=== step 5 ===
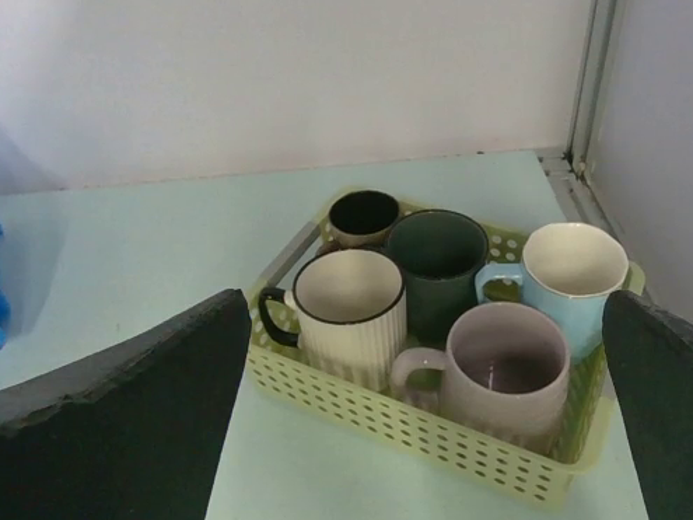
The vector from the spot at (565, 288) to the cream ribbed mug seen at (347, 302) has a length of 19.2 centimeters.
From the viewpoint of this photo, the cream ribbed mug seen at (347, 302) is 52.9 centimeters away.
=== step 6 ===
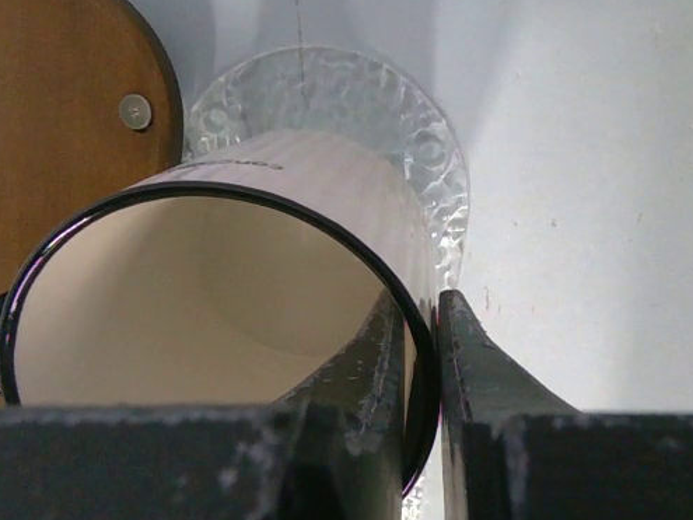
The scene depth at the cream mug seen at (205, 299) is 18.2 centimeters.
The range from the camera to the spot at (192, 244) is 17.9 centimeters.
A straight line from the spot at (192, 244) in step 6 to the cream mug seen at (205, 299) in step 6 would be 1.6 centimeters long.
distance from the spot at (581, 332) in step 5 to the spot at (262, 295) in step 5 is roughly 25.6 centimeters
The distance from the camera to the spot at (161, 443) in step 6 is 3.5 centimeters.
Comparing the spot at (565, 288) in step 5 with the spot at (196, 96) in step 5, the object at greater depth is the spot at (196, 96) in step 5.
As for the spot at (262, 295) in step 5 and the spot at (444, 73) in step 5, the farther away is the spot at (444, 73) in step 5.
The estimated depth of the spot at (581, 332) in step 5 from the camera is 45.1 centimeters.
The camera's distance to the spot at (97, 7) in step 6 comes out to 20.8 centimeters.
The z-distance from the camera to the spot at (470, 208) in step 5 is 67.4 centimeters.
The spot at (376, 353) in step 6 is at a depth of 10.1 centimeters.
